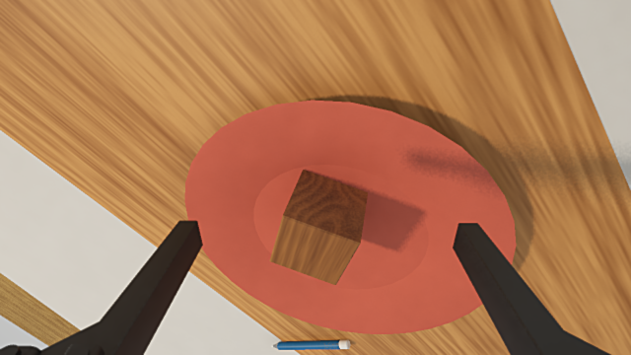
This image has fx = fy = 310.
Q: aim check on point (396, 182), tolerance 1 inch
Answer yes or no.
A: no
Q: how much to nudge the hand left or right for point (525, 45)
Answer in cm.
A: right by 9.2
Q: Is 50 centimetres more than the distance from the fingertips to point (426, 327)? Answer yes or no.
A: yes
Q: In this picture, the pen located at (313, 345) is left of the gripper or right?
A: left
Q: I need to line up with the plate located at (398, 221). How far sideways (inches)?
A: right by 2.1
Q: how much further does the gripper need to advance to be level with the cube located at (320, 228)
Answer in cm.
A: 5.4
